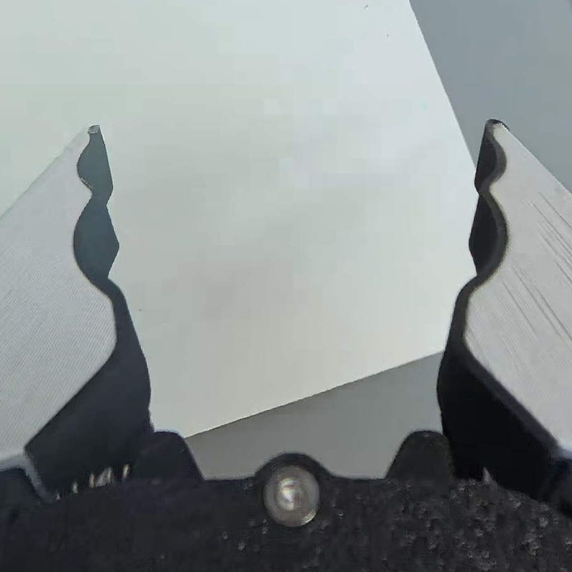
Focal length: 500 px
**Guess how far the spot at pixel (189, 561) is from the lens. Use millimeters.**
Close to 54 millimeters.

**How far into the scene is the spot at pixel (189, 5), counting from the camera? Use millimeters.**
168 millimeters from the camera.

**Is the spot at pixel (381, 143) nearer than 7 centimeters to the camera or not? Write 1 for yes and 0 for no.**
0

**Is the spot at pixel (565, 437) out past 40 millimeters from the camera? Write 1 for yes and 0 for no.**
1

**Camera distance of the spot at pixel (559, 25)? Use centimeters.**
Estimated at 16.6 centimeters.

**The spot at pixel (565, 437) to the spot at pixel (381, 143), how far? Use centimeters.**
Close to 13.0 centimeters.

